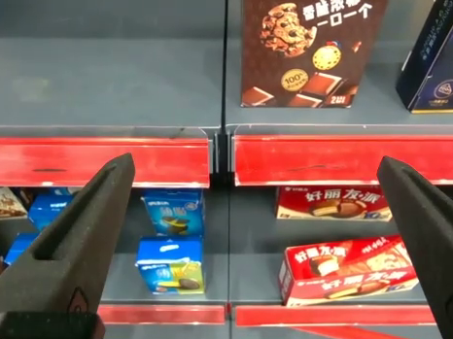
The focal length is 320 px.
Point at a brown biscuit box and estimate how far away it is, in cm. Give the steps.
Pixel: (309, 37)
Endpoints: (242, 53), (368, 53)
Apparent size = 368 - 242 = 126 px
Actual size: about 9.1 cm
Depth = focal length * actual size / apparent size = 320 * 9.1 / 126 = 23.1 cm
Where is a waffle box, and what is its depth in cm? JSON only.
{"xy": [344, 270], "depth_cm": 49.6}
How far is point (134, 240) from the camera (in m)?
0.622
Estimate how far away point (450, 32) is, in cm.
21.5
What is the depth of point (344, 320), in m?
0.579
